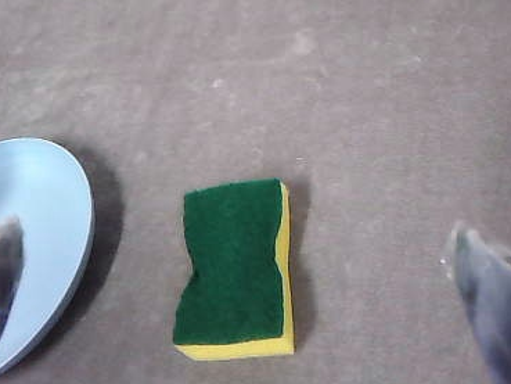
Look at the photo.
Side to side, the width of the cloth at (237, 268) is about 6.0 cm.
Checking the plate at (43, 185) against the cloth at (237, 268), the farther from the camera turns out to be the plate.
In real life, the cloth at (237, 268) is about 10.4 cm long.
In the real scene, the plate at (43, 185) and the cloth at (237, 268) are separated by 20.7 cm, point to point.
